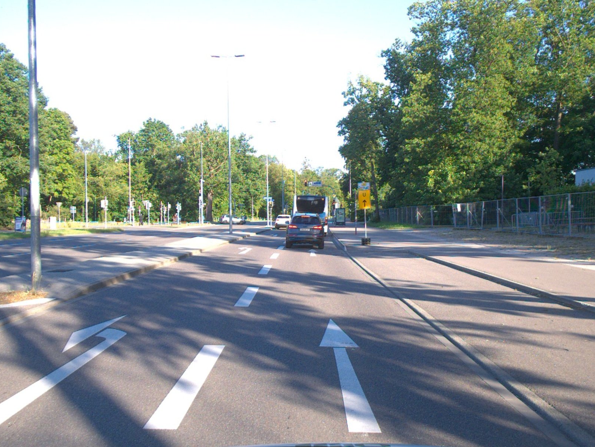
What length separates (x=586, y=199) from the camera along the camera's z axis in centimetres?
3797

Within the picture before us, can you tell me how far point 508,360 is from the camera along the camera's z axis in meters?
6.61

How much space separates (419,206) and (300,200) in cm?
2059

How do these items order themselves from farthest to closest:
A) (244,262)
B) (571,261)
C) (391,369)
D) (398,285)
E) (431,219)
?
(431,219) → (244,262) → (571,261) → (398,285) → (391,369)

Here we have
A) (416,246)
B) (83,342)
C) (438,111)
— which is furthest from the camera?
(438,111)

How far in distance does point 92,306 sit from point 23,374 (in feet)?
14.2

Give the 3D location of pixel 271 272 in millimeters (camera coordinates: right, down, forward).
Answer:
(-741, 1338, 17277)

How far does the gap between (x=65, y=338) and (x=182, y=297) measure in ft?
12.7

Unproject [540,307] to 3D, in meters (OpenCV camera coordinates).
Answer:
(3.96, 1.31, 9.72)

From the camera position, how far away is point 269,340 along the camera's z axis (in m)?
7.73

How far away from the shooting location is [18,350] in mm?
7043

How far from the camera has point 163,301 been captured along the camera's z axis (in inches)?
430

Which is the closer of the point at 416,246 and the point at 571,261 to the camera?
the point at 571,261

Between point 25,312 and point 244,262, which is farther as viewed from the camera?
point 244,262

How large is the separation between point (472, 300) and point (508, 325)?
246cm

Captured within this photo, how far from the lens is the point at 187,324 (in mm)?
8700

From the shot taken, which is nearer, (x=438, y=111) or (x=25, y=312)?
(x=25, y=312)

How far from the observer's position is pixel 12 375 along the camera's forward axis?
5.97m

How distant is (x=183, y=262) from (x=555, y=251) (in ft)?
40.4

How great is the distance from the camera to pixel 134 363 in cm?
643

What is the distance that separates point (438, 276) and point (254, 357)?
9448mm

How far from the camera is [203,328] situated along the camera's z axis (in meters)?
8.45

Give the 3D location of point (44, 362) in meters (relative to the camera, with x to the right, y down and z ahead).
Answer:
(-2.68, 1.40, 6.42)
